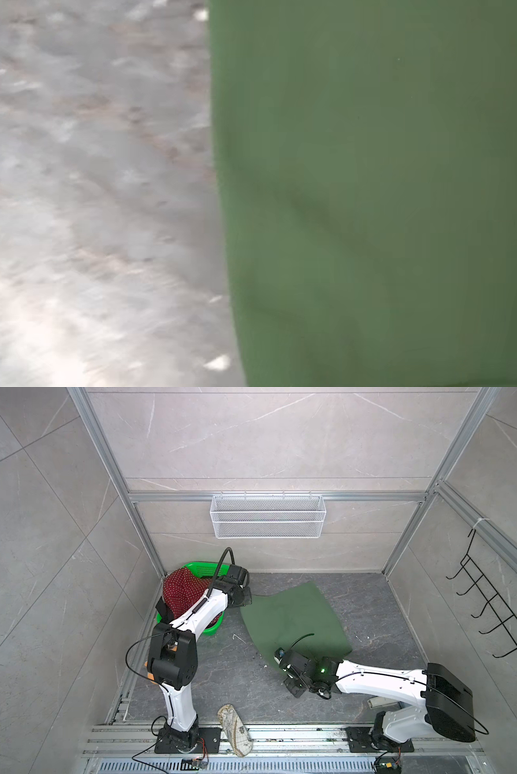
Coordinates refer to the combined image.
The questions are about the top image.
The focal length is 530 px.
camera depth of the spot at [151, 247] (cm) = 15.2
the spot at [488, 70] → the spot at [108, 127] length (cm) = 10.7
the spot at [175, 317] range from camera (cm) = 15.0
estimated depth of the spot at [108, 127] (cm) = 15.5
